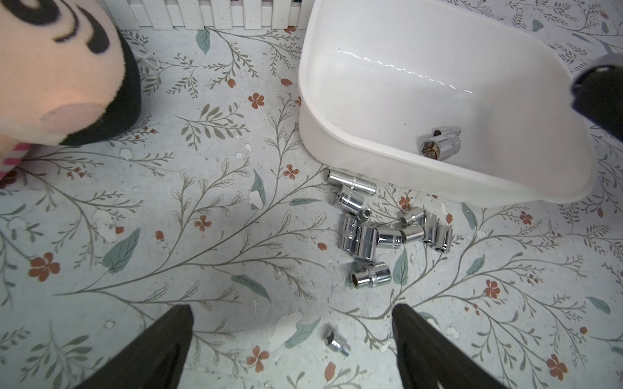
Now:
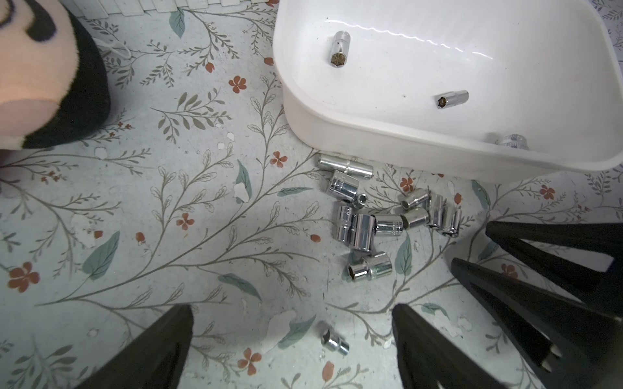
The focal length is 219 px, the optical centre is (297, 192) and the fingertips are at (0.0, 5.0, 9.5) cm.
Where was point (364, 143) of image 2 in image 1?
[370, 163]
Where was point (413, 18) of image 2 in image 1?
[417, 57]
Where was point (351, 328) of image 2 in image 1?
[352, 331]
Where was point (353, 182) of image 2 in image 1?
[359, 198]
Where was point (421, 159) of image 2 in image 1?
[418, 181]
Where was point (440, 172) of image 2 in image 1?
[434, 193]
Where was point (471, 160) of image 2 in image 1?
[461, 185]
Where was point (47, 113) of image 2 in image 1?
[94, 116]
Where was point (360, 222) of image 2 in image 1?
[364, 234]
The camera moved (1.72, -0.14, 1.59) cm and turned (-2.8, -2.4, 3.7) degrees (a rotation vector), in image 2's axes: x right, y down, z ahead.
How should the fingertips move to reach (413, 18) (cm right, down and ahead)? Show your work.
Same point in image 1: (417, 57)
Lens distortion: small, but non-square pixels can throw off triangulation
Depth by eye ≈ 21.4 cm
Right of the camera ≈ 11.6 cm
Down from the camera ≈ -16.0 cm
From the fingertips = (right, down, depth) - fingertips = (11.6, -16.0, 21.4) - (0.0, 5.0, 9.5) = (11.6, -21.0, 11.9) cm
Would closing now pinch that exact spot? no
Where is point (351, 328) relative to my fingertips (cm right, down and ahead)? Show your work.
Same point in image 1: (352, 331)
Lens distortion: small
Corrected for the turn = (352, 331) rotated by (2.8, 2.4, -3.7) degrees = (369, 314)
Parallax in x = 369 - 351 = 18 px
Pixels from centre = 369 - 297 = 72 px
Depth = (focal length * move right - pixels from centre * move ahead) / parallax = (219 * 1.72 - 72 * 1.59) / 18 = (376.68 - 114.48) / 18 = 262.2 / 18 = 14.6 cm
Right of the camera ≈ 3.6 cm
Down from the camera ≈ 8.5 cm
From the fingertips = (right, down, depth) - fingertips = (3.6, 8.5, 14.6) - (0.0, 5.0, 9.5) = (3.6, 3.5, 5.1) cm
Would closing now pinch that exact spot? no
